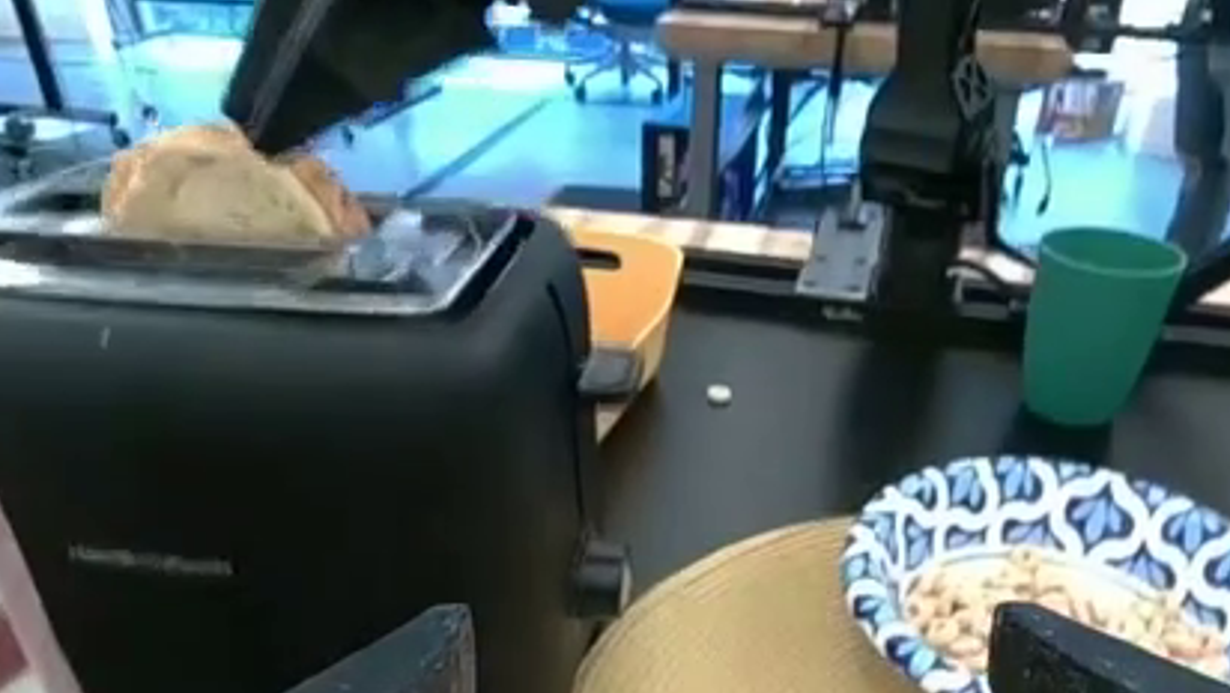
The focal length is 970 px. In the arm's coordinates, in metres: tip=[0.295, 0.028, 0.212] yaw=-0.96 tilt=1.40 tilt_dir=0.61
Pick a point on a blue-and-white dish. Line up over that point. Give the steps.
Blue-and-white dish: pixel (965, 512)
Spot straight below the gripper: below the image
Offset right in the image ≈ 0.144 m
Offset up in the image ≈ 0.301 m
Image right, in the arm's axes = (cos(yaw), sin(yaw)) = (cos(-0.96), sin(-0.96)) = (0.574, -0.819)
Image up, in the arm's axes = (-sin(yaw), cos(yaw)) = (0.819, 0.574)
Move = offset right · image right + offset up · image up = 0.144 · (0.574, -0.819) + 0.301 · (0.819, 0.574) = (0.329, 0.055) m
Target = tip + move = (0.295, 0.028) + (0.329, 0.055) = (0.624, 0.083) m
Length of the move = √(0.329² + 0.055²) = 0.334 m
Lined up before the move (within 0.02 m)? 0.334 ≥ 0.02, so no
